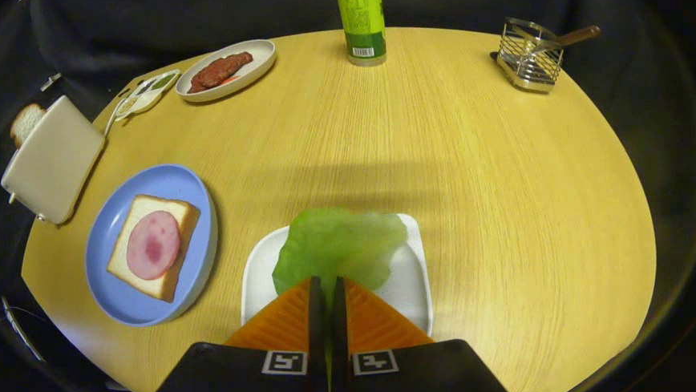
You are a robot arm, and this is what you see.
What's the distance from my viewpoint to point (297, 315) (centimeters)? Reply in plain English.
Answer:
10.6 cm, roughly.
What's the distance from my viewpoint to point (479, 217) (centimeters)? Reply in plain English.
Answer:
21.1 cm, roughly.
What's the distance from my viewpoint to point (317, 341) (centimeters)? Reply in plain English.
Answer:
8.6 cm, roughly.
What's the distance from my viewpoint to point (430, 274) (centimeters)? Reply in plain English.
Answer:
19.1 cm, roughly.
